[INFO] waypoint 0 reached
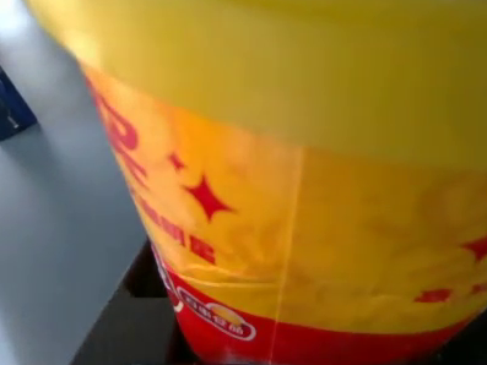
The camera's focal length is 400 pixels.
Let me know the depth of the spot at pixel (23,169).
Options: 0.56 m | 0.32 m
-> 0.32 m
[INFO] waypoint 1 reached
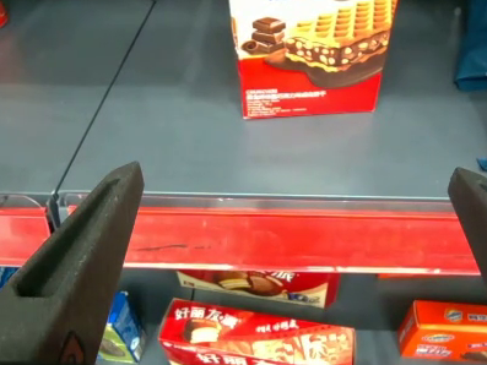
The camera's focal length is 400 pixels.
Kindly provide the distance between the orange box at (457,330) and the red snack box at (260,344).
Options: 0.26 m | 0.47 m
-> 0.26 m
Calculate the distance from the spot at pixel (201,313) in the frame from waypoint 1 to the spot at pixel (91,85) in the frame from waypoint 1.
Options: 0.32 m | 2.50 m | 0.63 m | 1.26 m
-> 0.32 m
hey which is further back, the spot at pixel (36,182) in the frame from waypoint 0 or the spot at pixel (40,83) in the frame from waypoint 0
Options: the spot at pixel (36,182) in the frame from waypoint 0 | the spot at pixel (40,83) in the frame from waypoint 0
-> the spot at pixel (40,83) in the frame from waypoint 0
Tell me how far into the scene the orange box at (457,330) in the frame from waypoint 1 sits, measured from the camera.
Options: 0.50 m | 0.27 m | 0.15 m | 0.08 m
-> 0.50 m
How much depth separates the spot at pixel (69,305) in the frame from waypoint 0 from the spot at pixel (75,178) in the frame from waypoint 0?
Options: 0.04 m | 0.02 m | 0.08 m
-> 0.04 m
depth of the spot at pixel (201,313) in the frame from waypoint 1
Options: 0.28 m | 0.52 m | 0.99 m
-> 0.52 m
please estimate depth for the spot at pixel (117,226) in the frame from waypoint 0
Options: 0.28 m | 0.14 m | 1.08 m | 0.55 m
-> 0.28 m
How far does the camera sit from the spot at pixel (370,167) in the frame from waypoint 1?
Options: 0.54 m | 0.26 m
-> 0.26 m
